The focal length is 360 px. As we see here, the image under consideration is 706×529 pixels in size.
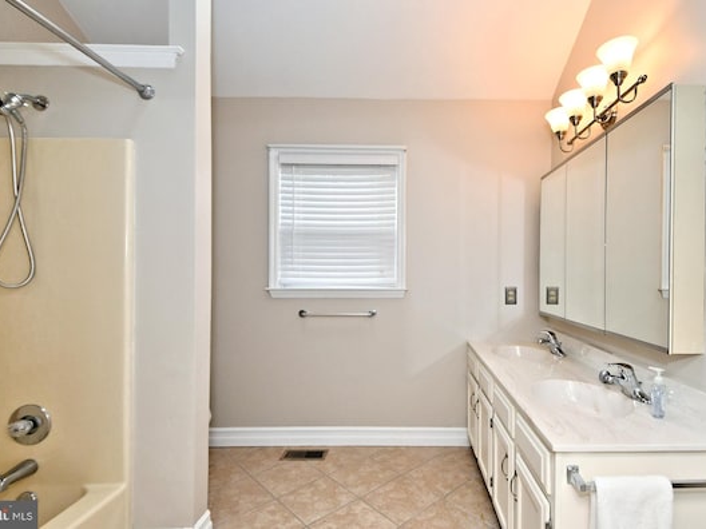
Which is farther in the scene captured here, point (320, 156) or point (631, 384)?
point (320, 156)

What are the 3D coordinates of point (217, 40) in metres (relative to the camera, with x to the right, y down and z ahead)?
(-0.84, -1.41, 2.31)

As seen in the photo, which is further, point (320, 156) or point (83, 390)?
point (320, 156)

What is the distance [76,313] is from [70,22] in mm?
1870

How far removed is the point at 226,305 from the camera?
2.61 metres

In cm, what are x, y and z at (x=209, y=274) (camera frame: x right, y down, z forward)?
(-70, 5, 181)

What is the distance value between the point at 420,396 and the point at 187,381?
1.58 meters

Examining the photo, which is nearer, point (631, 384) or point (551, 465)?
point (551, 465)

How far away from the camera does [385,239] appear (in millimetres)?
2541

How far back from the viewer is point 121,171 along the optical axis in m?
1.58

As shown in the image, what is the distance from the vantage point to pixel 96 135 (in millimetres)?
1644

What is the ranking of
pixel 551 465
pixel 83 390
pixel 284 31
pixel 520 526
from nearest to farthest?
pixel 551 465 < pixel 520 526 < pixel 83 390 < pixel 284 31

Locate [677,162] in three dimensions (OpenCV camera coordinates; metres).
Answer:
(1.18, -0.37, 1.20)

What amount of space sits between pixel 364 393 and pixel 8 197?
7.10 ft

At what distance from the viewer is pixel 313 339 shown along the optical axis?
2.59 metres

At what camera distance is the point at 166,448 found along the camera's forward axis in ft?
5.33

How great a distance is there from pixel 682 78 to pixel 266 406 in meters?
2.90

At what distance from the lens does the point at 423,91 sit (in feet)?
8.10

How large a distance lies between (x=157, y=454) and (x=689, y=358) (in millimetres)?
2191

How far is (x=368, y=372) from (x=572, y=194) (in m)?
1.76

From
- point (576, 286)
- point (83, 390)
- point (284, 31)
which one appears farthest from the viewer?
point (284, 31)

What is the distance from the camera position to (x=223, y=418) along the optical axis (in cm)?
263

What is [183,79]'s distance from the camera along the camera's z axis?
1.62 metres
